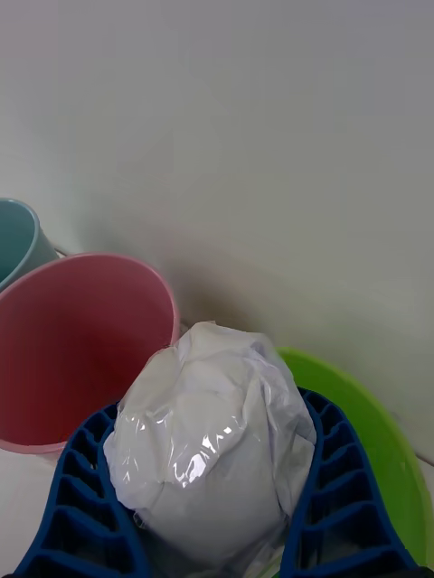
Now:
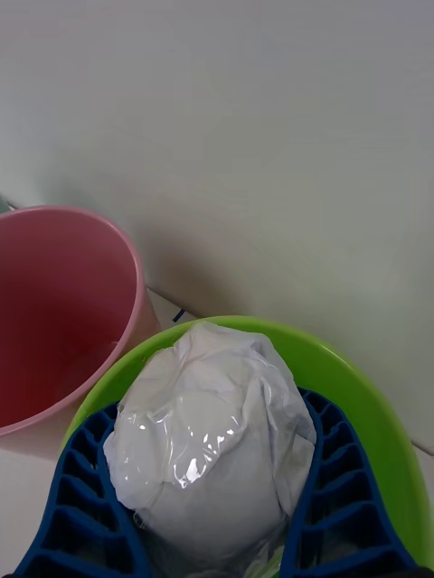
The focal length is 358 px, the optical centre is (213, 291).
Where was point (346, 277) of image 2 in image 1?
[356, 308]
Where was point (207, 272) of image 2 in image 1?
[230, 305]
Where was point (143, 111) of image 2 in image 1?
[173, 171]
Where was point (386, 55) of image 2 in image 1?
[372, 133]
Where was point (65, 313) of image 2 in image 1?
[103, 345]
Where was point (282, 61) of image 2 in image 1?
[289, 135]
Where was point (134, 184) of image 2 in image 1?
[163, 229]
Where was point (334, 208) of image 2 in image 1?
[340, 249]
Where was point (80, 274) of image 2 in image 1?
[117, 309]
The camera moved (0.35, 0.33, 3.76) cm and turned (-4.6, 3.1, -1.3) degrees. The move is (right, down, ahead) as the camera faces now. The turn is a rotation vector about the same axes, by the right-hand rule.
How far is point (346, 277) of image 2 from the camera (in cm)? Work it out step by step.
Same point in image 1: (356, 308)
Lens distortion: small
Without the rotation = (356, 308) rotated by (4.6, -3.1, 1.3) degrees = (334, 282)
Parallax in x = 334 − 346 = -12 px
Pixels from centre = 334 − 213 = 121 px
Depth = (focal length × move right − pixels from centre × move ahead) ÷ parallax = (358 × 0.35 − 121 × 3.76) ÷ (-12) = (125.3 − 454.96) ÷ (-12) = -329.66 ÷ (-12) = 27.5 cm
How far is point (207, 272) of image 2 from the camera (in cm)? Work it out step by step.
Same point in image 1: (230, 305)
Lens distortion: small
Without the rotation = (230, 305) rotated by (4.6, -3.1, 1.3) degrees = (211, 276)
Parallax in x = 211 − 207 = 4 px, too small to triangulate
Depth by eye ≈ 37.9 cm
